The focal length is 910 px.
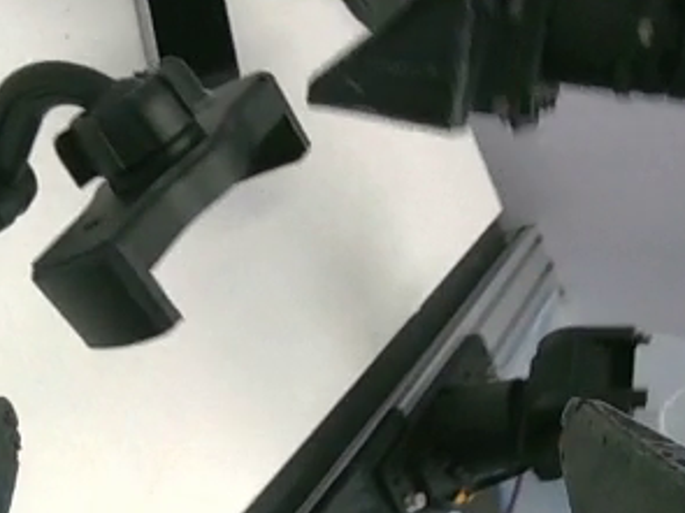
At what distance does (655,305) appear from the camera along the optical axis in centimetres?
88.8

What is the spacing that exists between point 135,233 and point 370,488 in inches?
16.86

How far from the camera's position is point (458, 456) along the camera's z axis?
618mm

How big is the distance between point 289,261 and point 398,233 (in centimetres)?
14.4

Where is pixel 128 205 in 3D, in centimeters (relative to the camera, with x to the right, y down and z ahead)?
(-4.2, -1.0, 17.9)

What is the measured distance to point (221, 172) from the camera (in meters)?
0.191

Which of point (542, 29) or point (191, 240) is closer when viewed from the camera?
point (542, 29)

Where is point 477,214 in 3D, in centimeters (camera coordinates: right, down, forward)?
(11.6, -3.5, 80.7)

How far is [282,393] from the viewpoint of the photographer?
1.730 feet

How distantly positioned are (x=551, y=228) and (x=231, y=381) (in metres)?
0.495

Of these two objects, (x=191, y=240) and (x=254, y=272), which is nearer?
(x=191, y=240)

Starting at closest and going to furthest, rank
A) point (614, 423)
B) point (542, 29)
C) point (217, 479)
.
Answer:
point (614, 423) → point (542, 29) → point (217, 479)

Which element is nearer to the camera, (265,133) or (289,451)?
(265,133)

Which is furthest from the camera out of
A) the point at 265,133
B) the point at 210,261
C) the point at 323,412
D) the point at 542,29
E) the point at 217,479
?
the point at 323,412

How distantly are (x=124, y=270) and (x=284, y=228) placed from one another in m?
0.400

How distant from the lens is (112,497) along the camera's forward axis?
1.339 feet

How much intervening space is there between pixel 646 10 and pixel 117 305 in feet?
0.977

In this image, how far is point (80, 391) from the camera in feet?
1.340

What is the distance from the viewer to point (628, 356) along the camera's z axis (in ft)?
1.880

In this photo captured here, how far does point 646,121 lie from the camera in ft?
2.698

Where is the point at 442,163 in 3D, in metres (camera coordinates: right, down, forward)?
(0.082, -0.077, 0.773)

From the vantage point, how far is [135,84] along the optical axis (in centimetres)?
18.6

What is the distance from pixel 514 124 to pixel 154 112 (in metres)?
0.265
